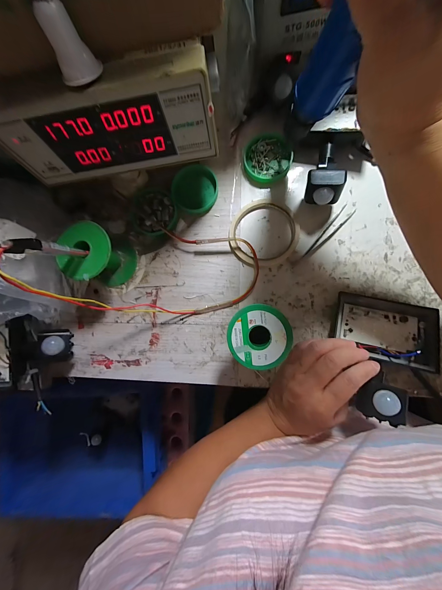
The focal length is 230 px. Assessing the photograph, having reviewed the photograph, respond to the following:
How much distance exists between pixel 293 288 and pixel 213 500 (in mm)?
245

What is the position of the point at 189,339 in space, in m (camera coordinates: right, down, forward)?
(-0.044, 0.063, 0.321)

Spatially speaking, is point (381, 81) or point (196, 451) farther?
point (196, 451)

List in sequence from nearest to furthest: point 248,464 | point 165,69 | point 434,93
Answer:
point 434,93 < point 165,69 < point 248,464

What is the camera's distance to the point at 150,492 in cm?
28.6

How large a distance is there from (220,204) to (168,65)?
6.28 inches

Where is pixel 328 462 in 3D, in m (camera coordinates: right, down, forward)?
(0.100, 0.156, 0.213)

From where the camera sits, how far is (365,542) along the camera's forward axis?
15.5 centimetres

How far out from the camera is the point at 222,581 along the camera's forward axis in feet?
0.507

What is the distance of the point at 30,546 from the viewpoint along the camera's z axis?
117.0 centimetres

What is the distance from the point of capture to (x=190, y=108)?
20.8 cm

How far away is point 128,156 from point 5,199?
164 millimetres

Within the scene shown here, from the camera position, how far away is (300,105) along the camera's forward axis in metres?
0.214

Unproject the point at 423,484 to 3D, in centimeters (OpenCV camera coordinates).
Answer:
(15.3, 14.3, 17.2)

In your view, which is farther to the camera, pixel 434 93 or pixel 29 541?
pixel 29 541

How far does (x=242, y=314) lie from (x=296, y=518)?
172 millimetres

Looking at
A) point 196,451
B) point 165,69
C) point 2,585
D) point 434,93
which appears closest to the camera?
point 434,93

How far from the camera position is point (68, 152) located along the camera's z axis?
0.237 m

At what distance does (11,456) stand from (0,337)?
354mm

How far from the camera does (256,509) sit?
0.612 feet

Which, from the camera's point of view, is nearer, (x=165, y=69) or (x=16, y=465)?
(x=165, y=69)

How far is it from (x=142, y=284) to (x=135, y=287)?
1.0 centimetres

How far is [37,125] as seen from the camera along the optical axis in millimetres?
208
